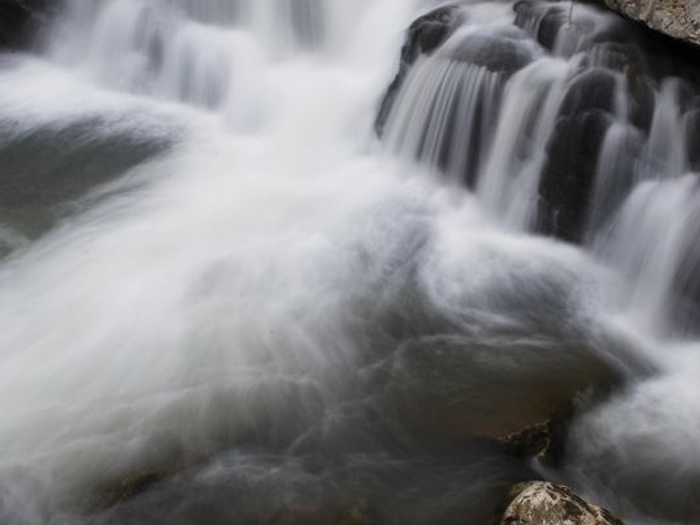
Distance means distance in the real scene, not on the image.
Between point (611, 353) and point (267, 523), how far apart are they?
2.59 meters

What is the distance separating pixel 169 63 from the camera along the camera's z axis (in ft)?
29.7

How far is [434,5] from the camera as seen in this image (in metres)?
8.53

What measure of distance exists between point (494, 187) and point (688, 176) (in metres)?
1.64

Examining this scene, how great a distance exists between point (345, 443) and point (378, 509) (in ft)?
1.90

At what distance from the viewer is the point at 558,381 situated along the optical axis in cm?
472

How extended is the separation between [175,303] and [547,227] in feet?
9.57

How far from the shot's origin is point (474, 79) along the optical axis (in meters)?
6.80

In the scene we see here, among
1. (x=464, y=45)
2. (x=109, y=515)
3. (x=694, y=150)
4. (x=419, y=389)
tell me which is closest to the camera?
(x=109, y=515)

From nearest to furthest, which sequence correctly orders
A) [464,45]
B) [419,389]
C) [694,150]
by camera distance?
[419,389], [694,150], [464,45]

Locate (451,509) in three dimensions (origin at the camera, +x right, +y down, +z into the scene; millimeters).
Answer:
(503, 1220, 3880)

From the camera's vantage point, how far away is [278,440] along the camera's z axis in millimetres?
4462

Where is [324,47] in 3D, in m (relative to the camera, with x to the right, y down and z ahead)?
(-0.26, -2.37, 8.86)

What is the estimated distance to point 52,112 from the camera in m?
8.65

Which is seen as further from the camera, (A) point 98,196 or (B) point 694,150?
(A) point 98,196

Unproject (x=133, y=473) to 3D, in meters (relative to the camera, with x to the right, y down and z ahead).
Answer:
(-1.07, 1.07, 4.20)

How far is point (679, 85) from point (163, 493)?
4710mm

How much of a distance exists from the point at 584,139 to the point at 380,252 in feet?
6.01

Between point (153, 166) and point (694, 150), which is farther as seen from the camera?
point (153, 166)

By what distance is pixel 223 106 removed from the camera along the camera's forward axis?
865 cm

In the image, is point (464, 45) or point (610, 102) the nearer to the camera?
point (610, 102)

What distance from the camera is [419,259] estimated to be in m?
6.16

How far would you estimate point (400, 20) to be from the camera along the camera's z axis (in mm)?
8609
